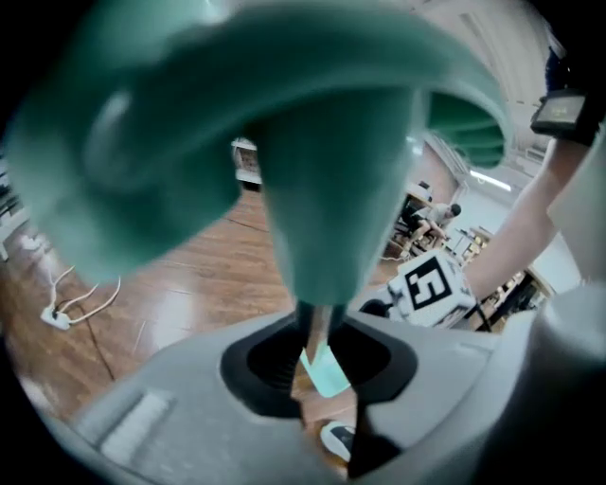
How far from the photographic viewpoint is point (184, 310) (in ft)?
1.329

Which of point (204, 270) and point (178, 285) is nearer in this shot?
point (178, 285)

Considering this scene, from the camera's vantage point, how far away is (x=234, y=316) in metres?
0.472

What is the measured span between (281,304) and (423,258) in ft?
1.849

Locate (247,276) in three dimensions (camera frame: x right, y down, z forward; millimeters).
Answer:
(-291, 167, 654)

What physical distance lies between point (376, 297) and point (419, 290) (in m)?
0.075

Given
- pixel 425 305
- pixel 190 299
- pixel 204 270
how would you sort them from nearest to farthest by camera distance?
pixel 425 305 → pixel 190 299 → pixel 204 270

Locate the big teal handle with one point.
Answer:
(283, 124)

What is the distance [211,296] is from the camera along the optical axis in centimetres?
49.7

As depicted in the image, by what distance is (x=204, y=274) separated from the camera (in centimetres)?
56.8

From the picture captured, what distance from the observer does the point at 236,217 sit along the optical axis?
1059mm

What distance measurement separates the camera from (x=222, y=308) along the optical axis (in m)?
0.481

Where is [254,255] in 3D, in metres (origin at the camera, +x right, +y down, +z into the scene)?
(-0.306, 0.077, 0.788)

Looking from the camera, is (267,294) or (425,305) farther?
(267,294)

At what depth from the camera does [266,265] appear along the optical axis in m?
0.754

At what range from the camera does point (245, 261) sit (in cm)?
72.4

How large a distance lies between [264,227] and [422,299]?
1.050m

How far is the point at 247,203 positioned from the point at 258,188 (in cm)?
61.8
